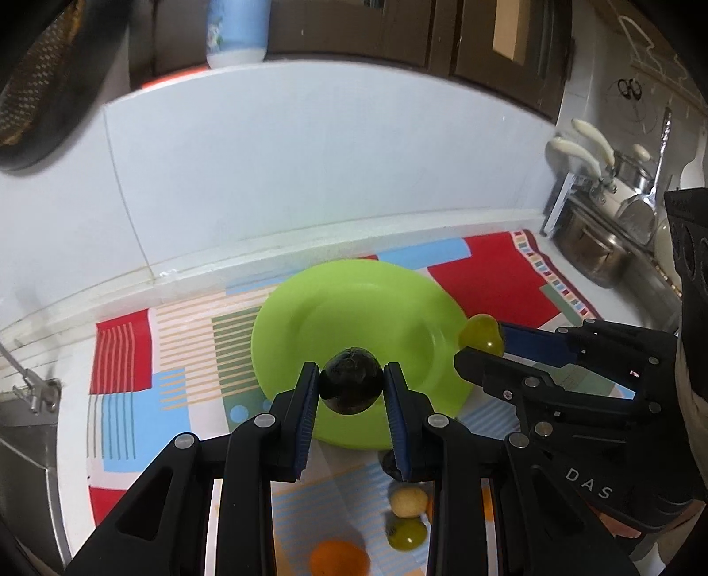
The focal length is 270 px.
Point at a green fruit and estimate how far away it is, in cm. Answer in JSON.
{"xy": [406, 527], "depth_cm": 13.4}
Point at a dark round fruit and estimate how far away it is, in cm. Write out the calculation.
Location: (350, 384)
Opposite edges: (323, 400), (378, 363)
Apparent span = √((378 - 323)² + (400 - 363)²) = 66 px
Physical span ≈ 2.8 cm
Depth = focal length × physical span / apparent span = 270 × 2.8 / 66 = 11.5 cm
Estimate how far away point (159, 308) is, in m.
0.256
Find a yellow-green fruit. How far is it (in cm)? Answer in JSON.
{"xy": [480, 332], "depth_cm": 13.1}
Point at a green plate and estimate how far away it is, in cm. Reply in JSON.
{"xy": [384, 309], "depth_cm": 29.5}
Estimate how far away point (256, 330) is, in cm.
24.6
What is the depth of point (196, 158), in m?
0.194
